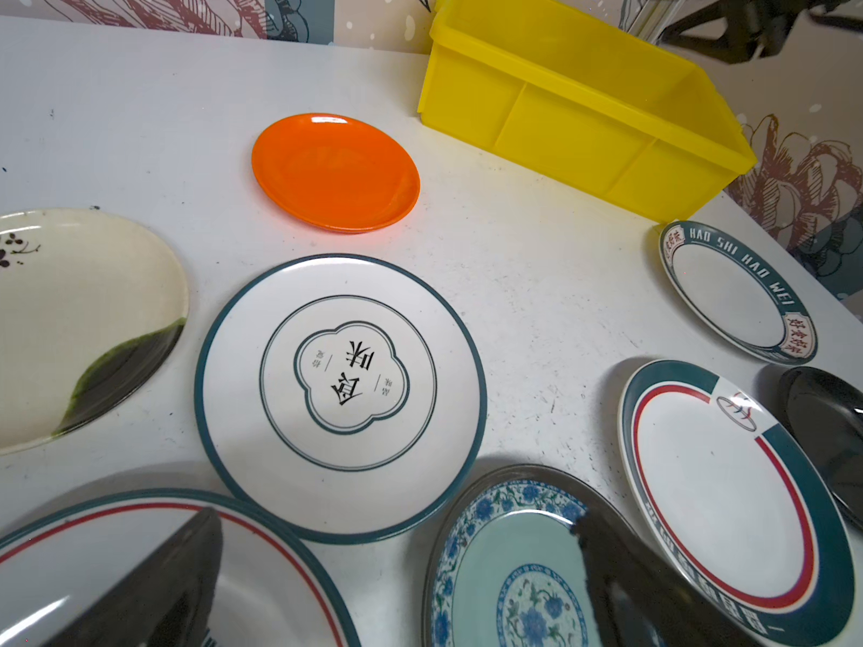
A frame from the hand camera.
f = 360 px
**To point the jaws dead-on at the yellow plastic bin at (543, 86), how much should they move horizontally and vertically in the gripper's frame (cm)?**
In gripper coordinates, pointing the fingers straight at the yellow plastic bin at (543, 86) calls for a shift of 14.8 centimeters right and 11.6 centimeters up.

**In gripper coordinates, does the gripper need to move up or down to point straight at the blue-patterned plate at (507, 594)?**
For pointing at the blue-patterned plate at (507, 594), the required vertical shift in the gripper frame is down.

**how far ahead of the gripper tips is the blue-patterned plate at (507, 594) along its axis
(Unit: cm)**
5.3 centimeters in the pointing direction.

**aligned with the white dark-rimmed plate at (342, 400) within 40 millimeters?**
No

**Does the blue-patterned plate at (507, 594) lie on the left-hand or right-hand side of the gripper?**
right

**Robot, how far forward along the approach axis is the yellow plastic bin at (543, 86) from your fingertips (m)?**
The yellow plastic bin at (543, 86) is 0.366 meters ahead.

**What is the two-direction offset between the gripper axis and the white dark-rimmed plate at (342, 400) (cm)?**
The in-plane displacement from the gripper axis to the white dark-rimmed plate at (342, 400) amounts to 3.7 centimeters left and 6.4 centimeters down.

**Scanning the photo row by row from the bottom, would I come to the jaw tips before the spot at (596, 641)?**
No.

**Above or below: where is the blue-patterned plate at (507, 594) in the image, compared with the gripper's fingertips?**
In the image, the blue-patterned plate at (507, 594) is below the gripper's fingertips.

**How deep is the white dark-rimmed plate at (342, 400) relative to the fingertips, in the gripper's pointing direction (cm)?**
About 12.5 centimeters along the axis.

